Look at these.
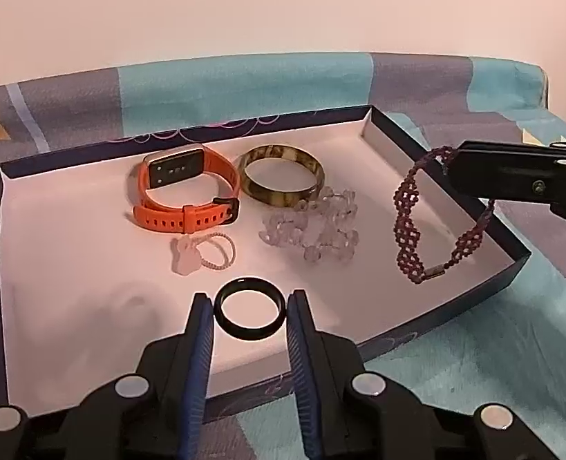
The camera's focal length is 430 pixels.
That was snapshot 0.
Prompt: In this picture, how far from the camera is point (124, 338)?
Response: 19.4 centimetres

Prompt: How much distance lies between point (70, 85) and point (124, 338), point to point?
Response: 21.6 centimetres

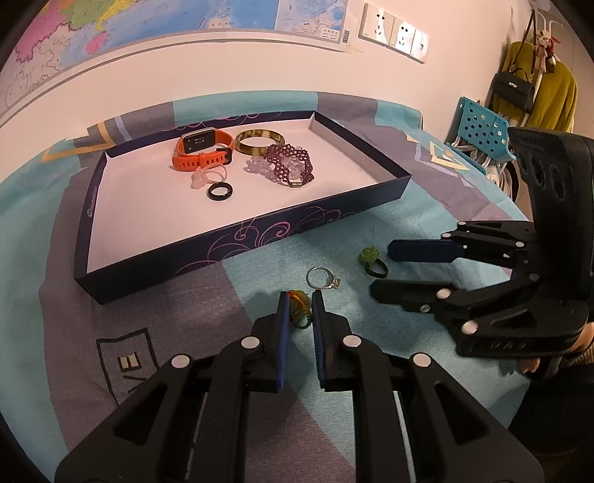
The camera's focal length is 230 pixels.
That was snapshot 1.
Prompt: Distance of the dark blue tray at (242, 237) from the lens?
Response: 14.2 centimetres

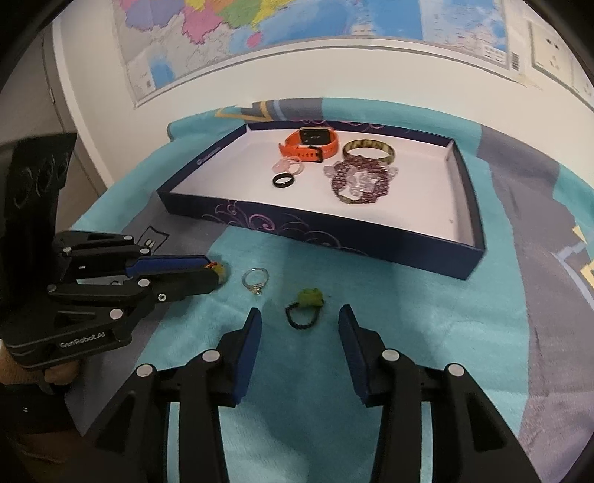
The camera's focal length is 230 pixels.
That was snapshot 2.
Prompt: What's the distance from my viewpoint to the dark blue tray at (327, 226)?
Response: 14.4 centimetres

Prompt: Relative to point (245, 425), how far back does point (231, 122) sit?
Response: 30.6 centimetres

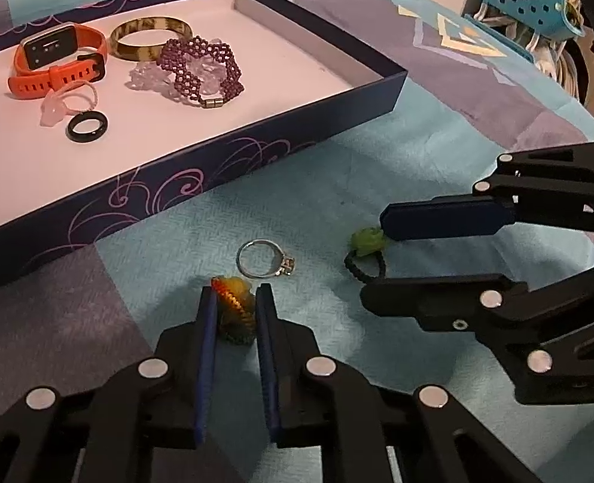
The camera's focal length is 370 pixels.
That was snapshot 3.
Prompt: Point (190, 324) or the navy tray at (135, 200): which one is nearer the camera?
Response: point (190, 324)

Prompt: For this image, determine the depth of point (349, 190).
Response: 17.8 centimetres

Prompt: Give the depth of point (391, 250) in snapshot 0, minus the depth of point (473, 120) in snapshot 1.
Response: -31.4 centimetres

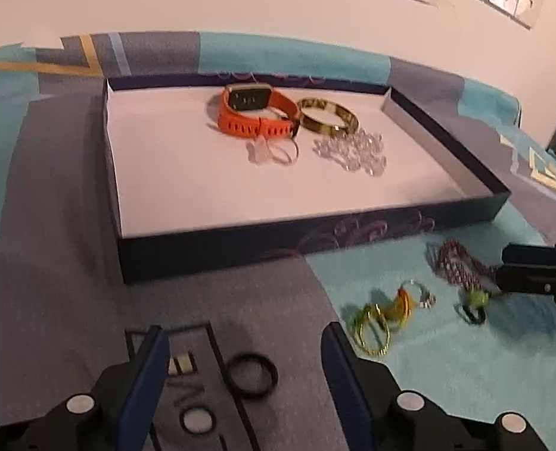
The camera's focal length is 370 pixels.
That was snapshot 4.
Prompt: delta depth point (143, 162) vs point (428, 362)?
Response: 5.9 centimetres

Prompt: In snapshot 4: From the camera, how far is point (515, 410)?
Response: 15.4 centimetres

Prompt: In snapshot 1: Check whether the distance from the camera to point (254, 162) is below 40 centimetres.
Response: yep

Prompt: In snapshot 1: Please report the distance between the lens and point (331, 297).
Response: 14.4 centimetres

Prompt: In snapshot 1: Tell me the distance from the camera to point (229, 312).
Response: 12.6 centimetres

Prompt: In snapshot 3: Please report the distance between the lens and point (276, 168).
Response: 17.6 centimetres

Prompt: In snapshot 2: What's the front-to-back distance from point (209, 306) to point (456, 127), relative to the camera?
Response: 8.5 centimetres

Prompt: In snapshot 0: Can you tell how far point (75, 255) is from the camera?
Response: 22.3 centimetres

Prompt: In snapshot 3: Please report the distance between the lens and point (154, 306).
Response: 12.5 centimetres

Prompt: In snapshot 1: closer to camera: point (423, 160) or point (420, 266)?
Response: point (420, 266)

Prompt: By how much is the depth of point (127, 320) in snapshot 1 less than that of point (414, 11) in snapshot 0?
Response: 30.3 centimetres

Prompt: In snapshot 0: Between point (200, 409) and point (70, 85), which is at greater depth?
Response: point (70, 85)

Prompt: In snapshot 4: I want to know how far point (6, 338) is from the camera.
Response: 12.2 centimetres

